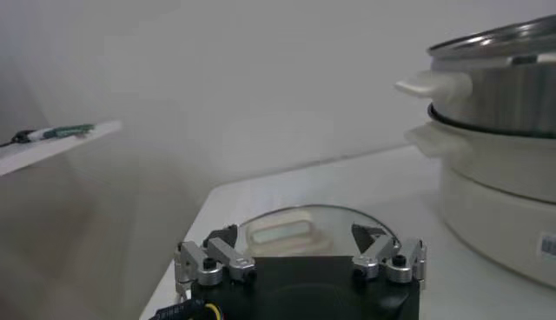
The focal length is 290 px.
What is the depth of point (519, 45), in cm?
20.5
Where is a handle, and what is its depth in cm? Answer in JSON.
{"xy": [446, 87], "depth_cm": 25.5}
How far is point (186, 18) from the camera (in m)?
0.571
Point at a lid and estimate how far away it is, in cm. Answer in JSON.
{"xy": [306, 230], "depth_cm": 34.5}
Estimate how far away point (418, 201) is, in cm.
43.5
